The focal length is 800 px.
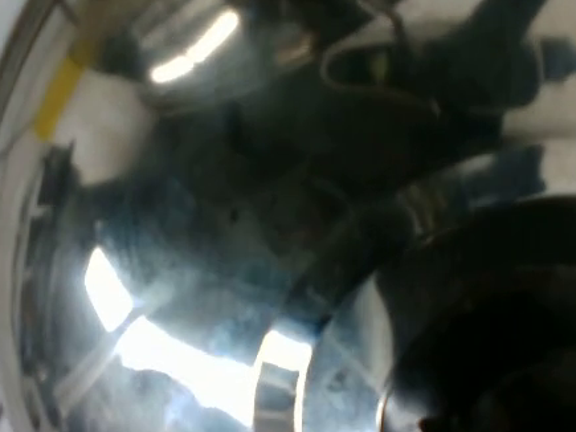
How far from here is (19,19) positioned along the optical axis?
156 mm

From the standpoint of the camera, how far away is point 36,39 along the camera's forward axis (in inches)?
5.71

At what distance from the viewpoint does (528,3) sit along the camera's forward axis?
0.443 ft

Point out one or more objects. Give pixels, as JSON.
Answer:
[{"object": "lid", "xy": [159, 327]}]

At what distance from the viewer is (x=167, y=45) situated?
0.450ft

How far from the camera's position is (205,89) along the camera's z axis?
13.7cm

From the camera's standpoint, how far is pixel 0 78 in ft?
0.493

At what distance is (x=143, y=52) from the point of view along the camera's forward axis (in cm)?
13.8
